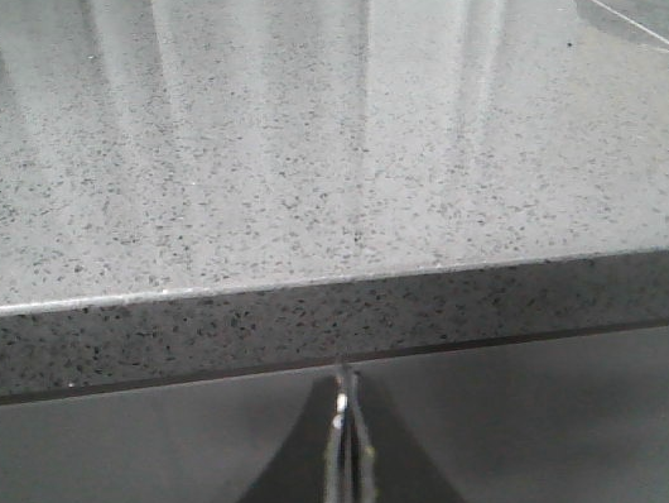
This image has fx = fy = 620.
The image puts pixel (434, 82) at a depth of 355 mm.
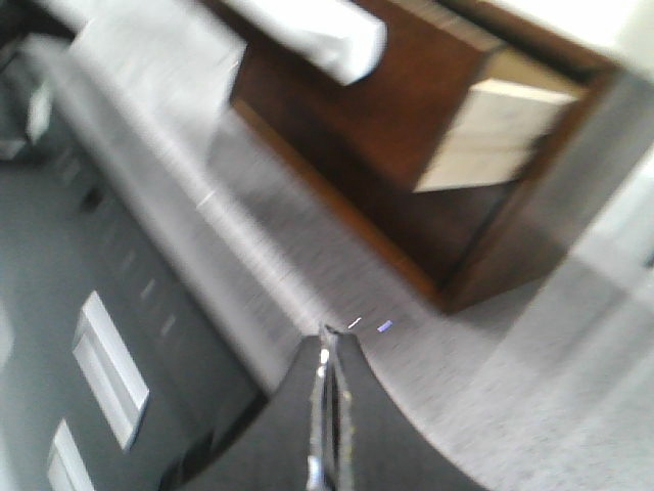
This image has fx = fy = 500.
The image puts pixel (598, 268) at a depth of 639 mm.
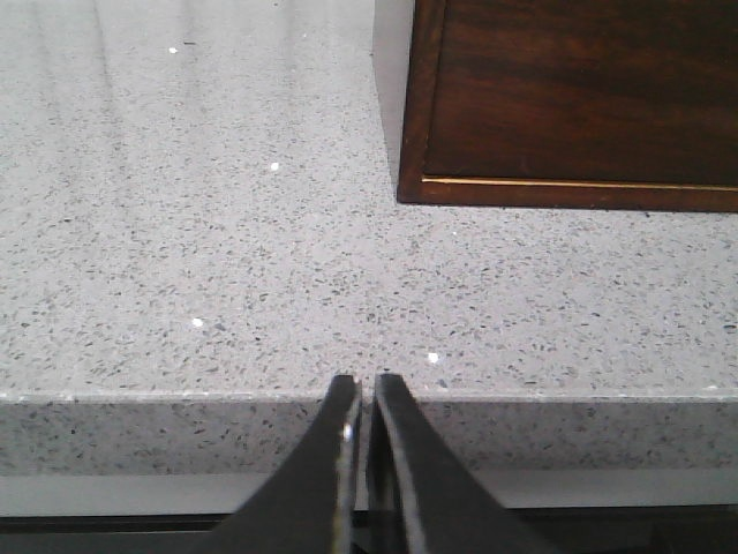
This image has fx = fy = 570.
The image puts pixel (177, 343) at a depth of 203 mm.
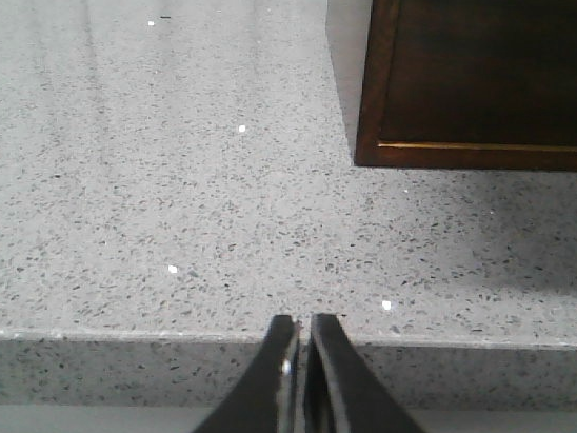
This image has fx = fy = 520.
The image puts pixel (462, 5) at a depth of 235 mm.
